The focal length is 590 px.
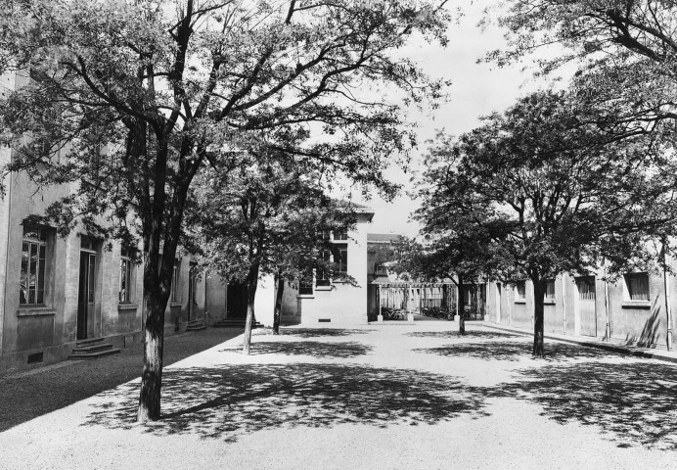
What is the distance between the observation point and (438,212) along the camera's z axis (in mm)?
16281

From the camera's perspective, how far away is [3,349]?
1140 centimetres

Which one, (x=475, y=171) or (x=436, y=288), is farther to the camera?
(x=436, y=288)

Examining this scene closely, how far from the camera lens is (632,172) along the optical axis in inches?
441

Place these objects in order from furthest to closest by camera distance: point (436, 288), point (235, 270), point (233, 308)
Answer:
point (436, 288), point (233, 308), point (235, 270)

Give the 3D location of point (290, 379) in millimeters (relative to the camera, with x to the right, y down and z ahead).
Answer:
(-916, 2730, 11188)

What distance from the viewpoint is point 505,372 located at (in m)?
12.5

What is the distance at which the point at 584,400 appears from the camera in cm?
901

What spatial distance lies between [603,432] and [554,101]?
5.81 m

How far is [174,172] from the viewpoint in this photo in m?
8.32

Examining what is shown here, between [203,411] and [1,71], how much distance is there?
471 centimetres

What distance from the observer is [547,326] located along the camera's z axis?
2752cm

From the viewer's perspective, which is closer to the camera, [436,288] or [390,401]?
[390,401]

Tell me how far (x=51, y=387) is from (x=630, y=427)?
8711 millimetres

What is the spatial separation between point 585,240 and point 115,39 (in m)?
7.74

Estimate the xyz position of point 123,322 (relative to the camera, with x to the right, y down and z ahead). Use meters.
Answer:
(-6.62, 2.70, 18.23)

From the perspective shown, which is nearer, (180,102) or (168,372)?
(180,102)

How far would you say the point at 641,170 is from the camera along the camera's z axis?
10.9 m

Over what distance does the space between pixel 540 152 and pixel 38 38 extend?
267 inches

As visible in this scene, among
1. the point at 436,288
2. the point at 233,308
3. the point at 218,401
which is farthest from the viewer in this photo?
the point at 436,288

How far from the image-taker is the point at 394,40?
7.25m

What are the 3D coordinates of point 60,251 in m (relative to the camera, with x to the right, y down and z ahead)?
(-6.55, 0.38, 13.92)

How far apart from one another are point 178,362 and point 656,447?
34.2ft
